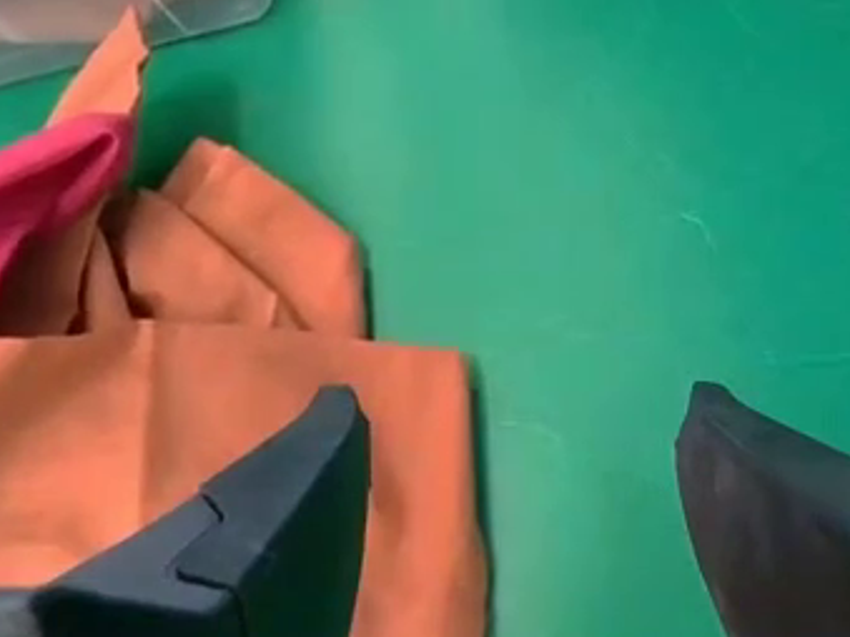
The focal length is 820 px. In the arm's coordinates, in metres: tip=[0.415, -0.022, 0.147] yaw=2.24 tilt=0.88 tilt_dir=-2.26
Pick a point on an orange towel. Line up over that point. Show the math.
Orange towel: pixel (89, 455)
Going straight down, the gripper lands at: (607, 585)
Gap right in the image ≈ -0.120 m
Gap up in the image ≈ 0.026 m
Image right, in the arm's axes = (cos(yaw), sin(yaw)) = (cos(2.24), sin(2.24)) = (-0.620, 0.784)
Image up, in the arm's axes = (-sin(yaw), cos(yaw)) = (-0.784, -0.620)
Move = gap right × image right + gap up × image up = -0.120 × (-0.620, 0.784) + 0.026 × (-0.784, -0.620) = (0.054, -0.110) m
Goal = tip + move = (0.415, -0.022) + (0.054, -0.110) = (0.469, -0.132) m
Length of the move = √(0.054² + (-0.110)²) = 0.123 m
Lined up to begin with (within 0.02 m)? 0.123 ≥ 0.02, so no
